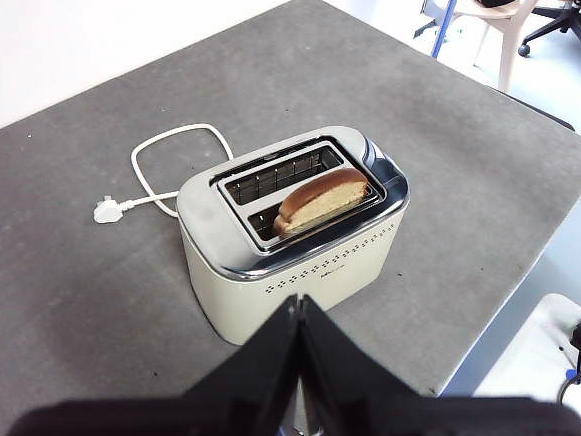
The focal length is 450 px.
### How far apart are pixel <561, 81> and the grey table seen at <451, 147> in real space, point to point? No need to be exact.
1850 millimeters

### How far apart are pixel <168, 23> and pixel <61, 6> in real space, point to point? No need to be exact.
216 millimeters

### How far apart are pixel <304, 271> and pixel <37, 259> in real space, point to point? No need to be exact.
389 millimeters

### How far apart are pixel <31, 71> and pixel <336, 318> in real space, point to point? No need to be exact.
636 millimeters

### Is pixel <304, 271> nearer the camera than pixel <31, 71> is? Reply YES or NO.
YES

### Which has the lower depth value, pixel <168, 23> or pixel <37, 259>?
Pixel <37, 259>

### For this image, determine the depth of the grey table seen at <451, 147>. No need to be exact.
828 millimeters

